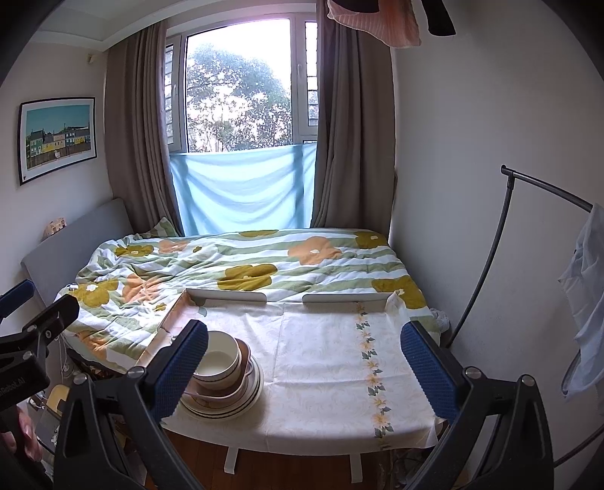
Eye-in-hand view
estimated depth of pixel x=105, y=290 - 33.3 in
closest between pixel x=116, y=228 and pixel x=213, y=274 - pixel x=213, y=274
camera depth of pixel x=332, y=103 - 50.3 in
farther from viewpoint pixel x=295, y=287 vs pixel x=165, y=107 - pixel x=165, y=107
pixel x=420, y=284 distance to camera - 46.4 in
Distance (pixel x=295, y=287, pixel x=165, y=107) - 64.5 in
